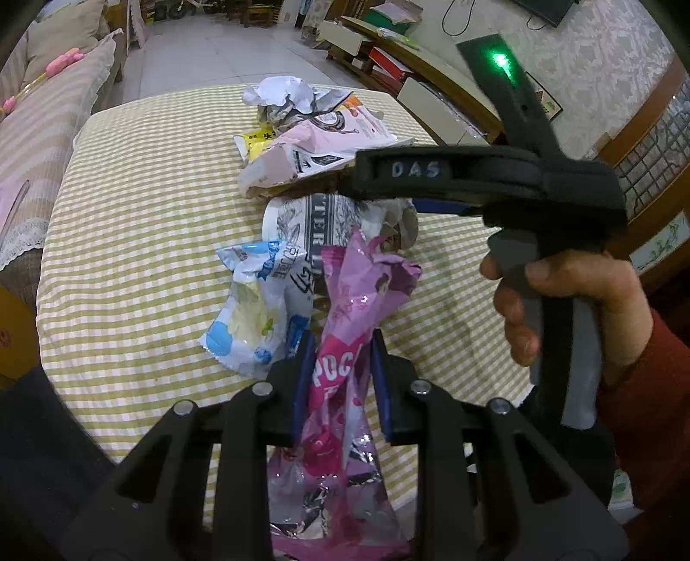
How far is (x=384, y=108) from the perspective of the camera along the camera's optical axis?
0.396 metres

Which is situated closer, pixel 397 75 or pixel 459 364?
pixel 459 364

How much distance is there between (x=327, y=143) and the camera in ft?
0.595

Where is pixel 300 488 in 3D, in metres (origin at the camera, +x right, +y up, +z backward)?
(-0.016, -0.080, -0.072)

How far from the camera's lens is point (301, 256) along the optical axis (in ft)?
0.499

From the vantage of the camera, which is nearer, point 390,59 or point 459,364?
point 459,364

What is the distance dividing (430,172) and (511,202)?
3.6 cm

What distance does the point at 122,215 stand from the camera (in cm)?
16.9

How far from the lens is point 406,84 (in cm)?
120.3

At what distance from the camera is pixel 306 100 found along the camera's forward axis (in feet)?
0.670

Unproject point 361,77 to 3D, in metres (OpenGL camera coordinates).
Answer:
(0.119, 1.307, -1.451)

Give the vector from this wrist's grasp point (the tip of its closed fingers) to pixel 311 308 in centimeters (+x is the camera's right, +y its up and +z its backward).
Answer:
(-2.0, 1.2, -3.0)

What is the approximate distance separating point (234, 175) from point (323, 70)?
5.852 ft

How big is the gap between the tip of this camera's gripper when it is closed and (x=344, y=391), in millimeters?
37

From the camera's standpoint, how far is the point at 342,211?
174mm

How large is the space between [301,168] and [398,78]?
152.0 cm

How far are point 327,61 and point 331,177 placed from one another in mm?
2062

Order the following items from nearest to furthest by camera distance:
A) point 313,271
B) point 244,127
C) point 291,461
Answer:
point 291,461 < point 313,271 < point 244,127

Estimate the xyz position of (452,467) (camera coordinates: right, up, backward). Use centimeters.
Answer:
(2.5, -4.5, -4.5)

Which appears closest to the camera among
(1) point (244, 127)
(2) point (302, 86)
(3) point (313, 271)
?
(3) point (313, 271)

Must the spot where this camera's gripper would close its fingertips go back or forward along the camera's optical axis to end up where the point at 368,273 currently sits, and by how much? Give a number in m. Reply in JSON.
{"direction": "back", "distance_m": 0.025}

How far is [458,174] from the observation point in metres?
0.096

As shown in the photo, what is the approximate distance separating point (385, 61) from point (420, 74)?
0.235m

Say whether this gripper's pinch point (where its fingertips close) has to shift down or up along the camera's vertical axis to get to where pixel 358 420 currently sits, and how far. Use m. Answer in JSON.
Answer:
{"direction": "down", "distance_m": 0.021}

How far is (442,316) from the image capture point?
0.751 ft

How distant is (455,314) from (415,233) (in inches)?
3.45

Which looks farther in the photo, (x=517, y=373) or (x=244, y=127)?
(x=244, y=127)
